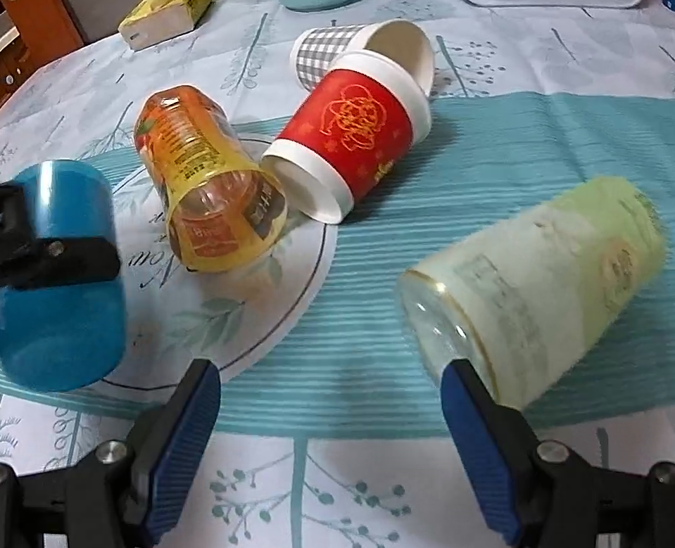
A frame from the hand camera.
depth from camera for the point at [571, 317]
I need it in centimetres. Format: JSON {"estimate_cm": 12.4}
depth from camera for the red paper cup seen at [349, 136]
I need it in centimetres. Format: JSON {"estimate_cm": 20.0}
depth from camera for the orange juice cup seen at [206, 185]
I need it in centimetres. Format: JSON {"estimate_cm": 19.3}
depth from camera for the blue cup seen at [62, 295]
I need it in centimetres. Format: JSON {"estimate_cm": 14.2}
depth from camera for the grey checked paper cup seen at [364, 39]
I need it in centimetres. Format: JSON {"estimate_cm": 22.3}
